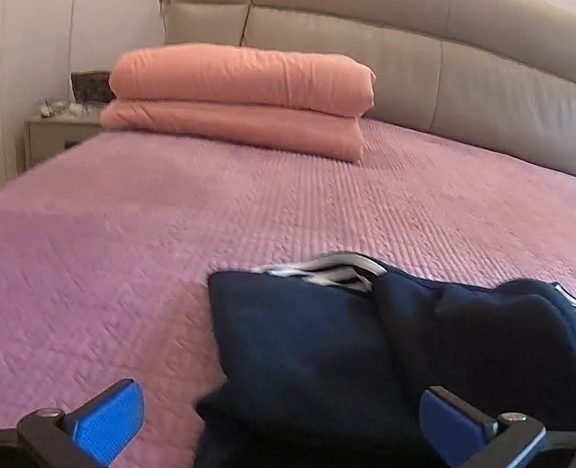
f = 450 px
Camera distance of the padded beige headboard at [497, 51] (cm)?
142.0
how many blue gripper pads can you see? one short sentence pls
There are two blue gripper pads visible.
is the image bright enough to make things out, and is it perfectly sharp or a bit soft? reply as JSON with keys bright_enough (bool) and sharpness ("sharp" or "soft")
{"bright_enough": true, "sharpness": "soft"}
I'd like to know the distance between the padded beige headboard at [497, 51] and the surface at [147, 290]. I need it in cm.
151.0
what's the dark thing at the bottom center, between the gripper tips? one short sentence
It's a piece of dark navy fabric, probably a garment, lying on the bed.
How far away does the surface at [404, 189] sit from the point where this was shot (cm)?
87.0
